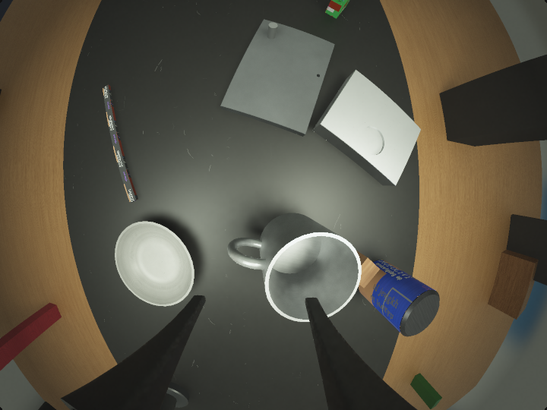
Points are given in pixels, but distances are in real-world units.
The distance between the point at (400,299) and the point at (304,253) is 14.0 centimeters.
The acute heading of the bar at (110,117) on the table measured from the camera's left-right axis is 69°.
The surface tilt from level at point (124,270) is 53°.
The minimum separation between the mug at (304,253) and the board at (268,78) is 10.1 centimeters.
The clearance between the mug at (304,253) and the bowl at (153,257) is 5.9 centimeters.
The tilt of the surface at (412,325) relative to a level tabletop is 0°.
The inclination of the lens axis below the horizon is 82°.
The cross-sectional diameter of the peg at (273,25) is 1.2 centimeters.
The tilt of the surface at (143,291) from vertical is 39°.
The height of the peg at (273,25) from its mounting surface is 2.6 centimeters.
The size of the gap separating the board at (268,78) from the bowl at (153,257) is 16.4 centimeters.
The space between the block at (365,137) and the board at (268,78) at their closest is 0.9 centimeters.
